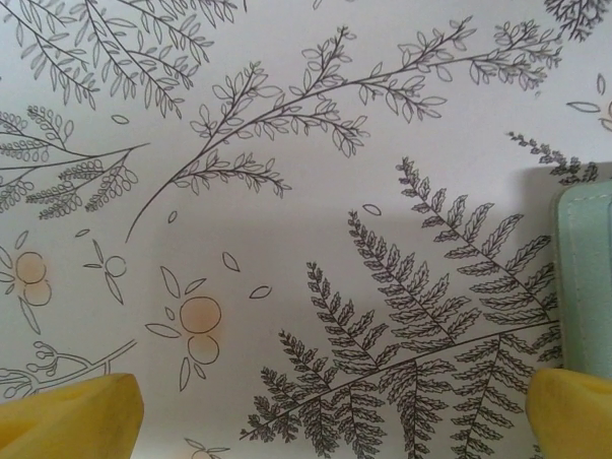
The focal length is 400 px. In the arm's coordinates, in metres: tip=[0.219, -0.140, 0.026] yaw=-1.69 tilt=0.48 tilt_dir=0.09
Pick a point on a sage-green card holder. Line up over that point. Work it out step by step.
Sage-green card holder: pixel (601, 217)
Spot straight below the gripper: (341, 369)
Error right in the image ~ 0.067 m
Error up in the image ~ 0.039 m
Image right, in the arm's axes = (cos(yaw), sin(yaw)) = (cos(-1.69), sin(-1.69)) = (-0.119, -0.993)
Image up, in the arm's axes = (-sin(yaw), cos(yaw)) = (0.993, -0.119)
Move = error right * image right + error up * image up = 0.067 * (-0.119, -0.993) + 0.039 * (0.993, -0.119) = (0.031, -0.071) m
New position = tip + move = (0.219, -0.140) + (0.031, -0.071) = (0.250, -0.211) m
Distance to move = sqrt(0.031**2 + (-0.071)**2) = 0.077 m
Already lined up (within 0.02 m)? 0.077 >= 0.02, so no
